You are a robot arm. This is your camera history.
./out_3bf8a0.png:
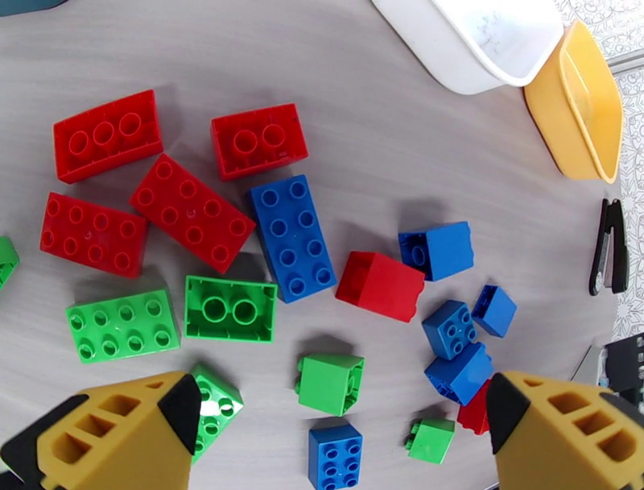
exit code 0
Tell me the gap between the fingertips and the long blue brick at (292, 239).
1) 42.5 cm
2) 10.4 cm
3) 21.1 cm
2
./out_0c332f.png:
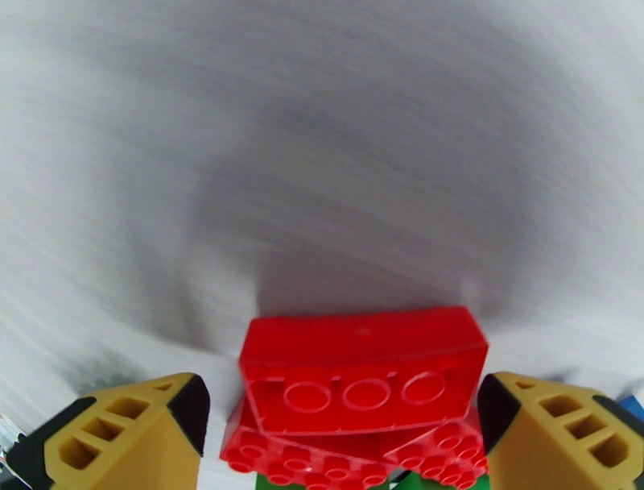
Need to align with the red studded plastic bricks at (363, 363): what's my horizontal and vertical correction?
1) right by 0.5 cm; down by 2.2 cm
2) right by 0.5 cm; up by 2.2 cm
2
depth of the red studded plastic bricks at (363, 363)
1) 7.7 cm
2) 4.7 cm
1
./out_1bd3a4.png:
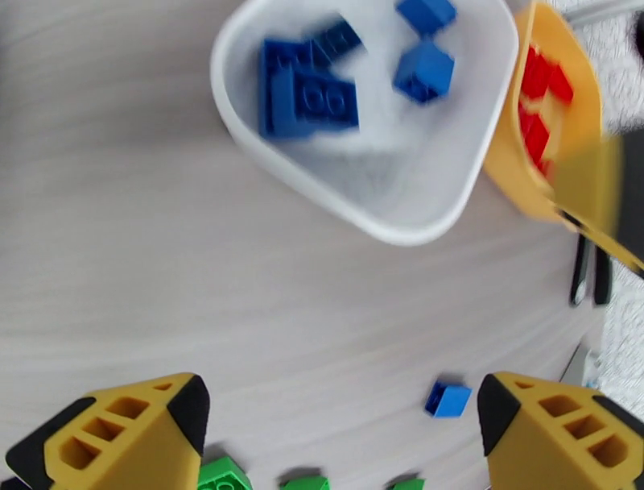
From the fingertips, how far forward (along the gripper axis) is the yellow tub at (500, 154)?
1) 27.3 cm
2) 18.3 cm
2
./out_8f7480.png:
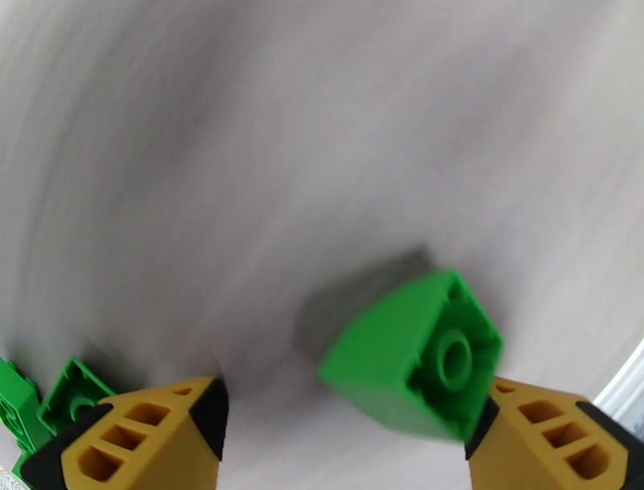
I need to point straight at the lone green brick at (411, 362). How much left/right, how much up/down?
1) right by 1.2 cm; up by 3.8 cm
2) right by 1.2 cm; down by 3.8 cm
1
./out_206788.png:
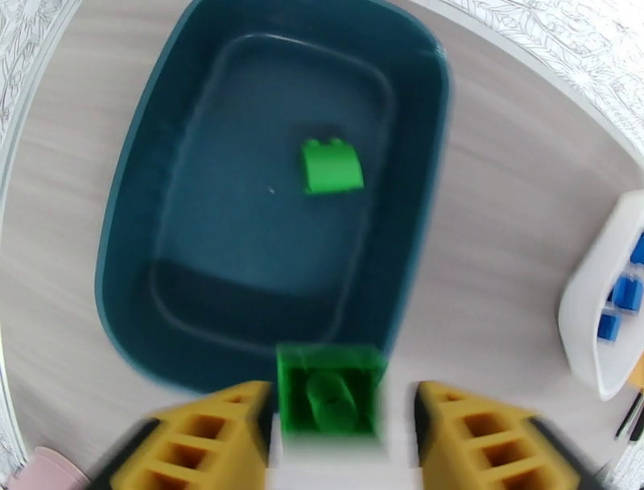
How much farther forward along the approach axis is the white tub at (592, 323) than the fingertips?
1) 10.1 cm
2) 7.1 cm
1
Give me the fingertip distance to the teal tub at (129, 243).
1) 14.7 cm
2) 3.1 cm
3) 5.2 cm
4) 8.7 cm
1
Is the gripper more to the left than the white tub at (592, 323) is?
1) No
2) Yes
2
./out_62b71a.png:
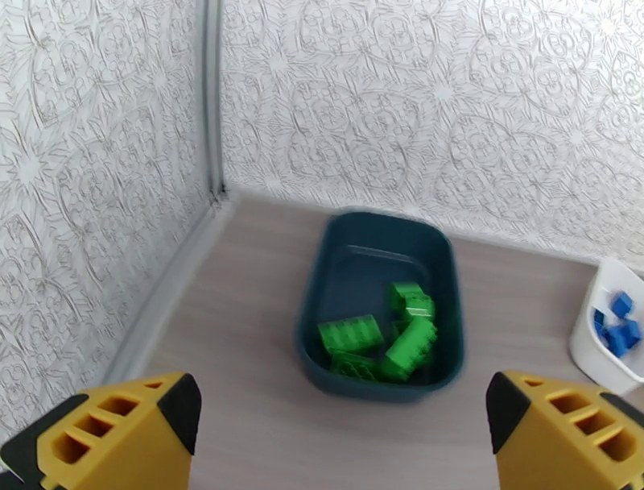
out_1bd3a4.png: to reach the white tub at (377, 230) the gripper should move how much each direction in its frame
right by 1.9 cm; up by 1.3 cm; forward by 8.8 cm
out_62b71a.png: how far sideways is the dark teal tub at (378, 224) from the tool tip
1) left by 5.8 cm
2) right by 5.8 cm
2
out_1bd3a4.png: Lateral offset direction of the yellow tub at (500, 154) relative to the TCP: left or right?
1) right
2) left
1
